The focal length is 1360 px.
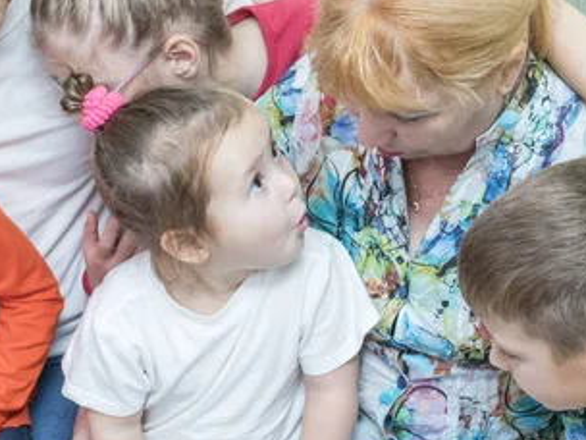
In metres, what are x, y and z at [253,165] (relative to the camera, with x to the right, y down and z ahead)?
(-0.05, -0.06, 1.60)

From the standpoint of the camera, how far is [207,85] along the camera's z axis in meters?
1.67

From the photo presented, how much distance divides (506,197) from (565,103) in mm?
249

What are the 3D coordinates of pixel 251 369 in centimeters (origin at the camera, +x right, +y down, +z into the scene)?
(-5, 19, 171)

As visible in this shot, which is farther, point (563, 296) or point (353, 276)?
point (353, 276)

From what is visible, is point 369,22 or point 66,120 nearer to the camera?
point 369,22

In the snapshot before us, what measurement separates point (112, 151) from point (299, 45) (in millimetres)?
407

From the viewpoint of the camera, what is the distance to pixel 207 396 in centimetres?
172

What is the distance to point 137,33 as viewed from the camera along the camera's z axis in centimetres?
170

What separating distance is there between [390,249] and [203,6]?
394mm

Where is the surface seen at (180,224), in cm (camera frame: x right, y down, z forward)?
(-13, 1, 160)

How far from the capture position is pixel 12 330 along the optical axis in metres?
1.83

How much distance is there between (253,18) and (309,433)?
0.59m

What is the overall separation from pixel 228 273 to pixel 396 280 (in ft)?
0.72

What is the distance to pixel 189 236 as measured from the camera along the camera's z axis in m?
1.62

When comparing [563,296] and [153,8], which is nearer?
[563,296]

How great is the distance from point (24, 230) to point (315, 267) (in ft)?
1.54

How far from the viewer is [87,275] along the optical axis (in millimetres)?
1895

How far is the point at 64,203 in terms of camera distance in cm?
194

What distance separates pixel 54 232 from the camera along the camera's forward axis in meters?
1.93

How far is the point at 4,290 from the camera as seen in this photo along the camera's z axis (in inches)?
71.8
